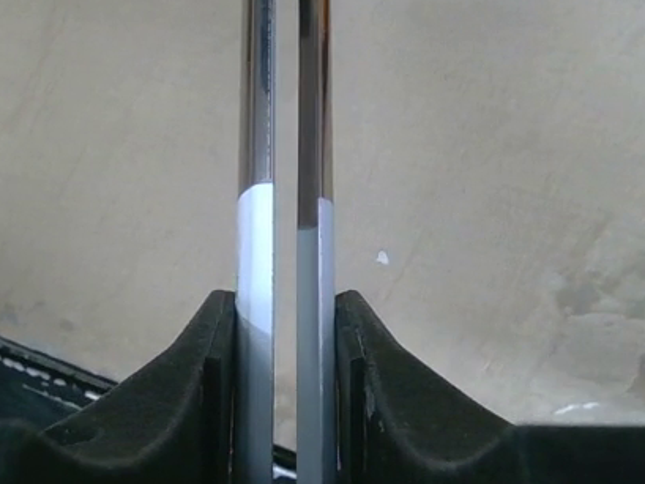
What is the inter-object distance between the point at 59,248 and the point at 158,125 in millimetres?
82

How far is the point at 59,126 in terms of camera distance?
0.33m

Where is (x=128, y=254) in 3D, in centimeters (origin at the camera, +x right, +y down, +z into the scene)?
(-9.4, 0.6, 32.7)

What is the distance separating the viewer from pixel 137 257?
326 millimetres

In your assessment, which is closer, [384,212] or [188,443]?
[188,443]

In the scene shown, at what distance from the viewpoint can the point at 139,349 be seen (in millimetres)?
328

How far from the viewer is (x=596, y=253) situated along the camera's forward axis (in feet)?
0.90

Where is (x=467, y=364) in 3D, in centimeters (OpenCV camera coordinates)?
(6.1, 5.2, 29.0)

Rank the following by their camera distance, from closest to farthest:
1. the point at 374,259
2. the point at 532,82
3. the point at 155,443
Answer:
1. the point at 155,443
2. the point at 532,82
3. the point at 374,259

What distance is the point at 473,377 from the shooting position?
29.0 cm

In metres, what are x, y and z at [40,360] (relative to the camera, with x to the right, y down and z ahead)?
(-0.145, 0.060, 0.342)

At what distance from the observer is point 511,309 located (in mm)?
285

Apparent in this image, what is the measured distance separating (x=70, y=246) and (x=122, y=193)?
4.0cm

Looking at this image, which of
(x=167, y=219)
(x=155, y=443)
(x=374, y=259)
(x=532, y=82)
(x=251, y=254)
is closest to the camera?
(x=155, y=443)

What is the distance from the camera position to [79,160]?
0.33 m

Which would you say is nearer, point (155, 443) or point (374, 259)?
point (155, 443)

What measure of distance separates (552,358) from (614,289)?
37mm

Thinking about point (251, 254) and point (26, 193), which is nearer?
point (251, 254)

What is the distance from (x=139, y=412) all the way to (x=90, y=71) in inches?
11.07

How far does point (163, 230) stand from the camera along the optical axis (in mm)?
322

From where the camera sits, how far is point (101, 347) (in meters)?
0.33

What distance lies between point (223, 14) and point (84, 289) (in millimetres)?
149

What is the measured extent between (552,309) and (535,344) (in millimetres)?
16
